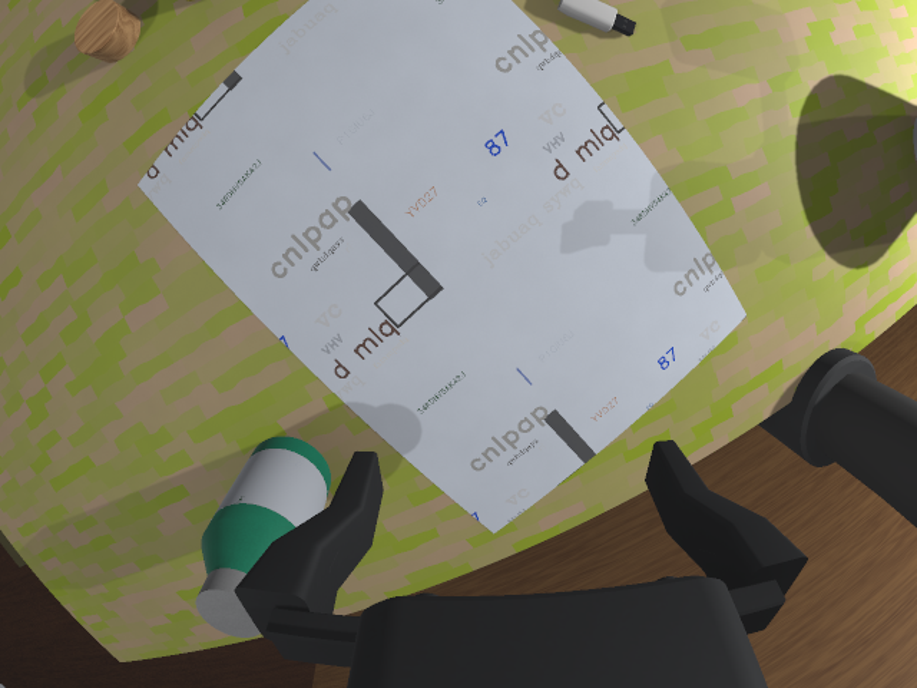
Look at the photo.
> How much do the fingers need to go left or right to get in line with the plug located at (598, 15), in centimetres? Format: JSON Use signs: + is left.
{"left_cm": -5.3}
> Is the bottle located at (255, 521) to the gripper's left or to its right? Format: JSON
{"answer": "left"}
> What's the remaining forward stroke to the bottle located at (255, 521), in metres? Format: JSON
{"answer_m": 0.042}
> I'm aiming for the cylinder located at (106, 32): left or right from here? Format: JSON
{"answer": "left"}
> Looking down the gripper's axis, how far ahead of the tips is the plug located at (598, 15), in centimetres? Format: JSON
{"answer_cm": 15.9}
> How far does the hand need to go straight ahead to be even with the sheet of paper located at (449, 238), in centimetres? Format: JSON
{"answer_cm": 14.4}
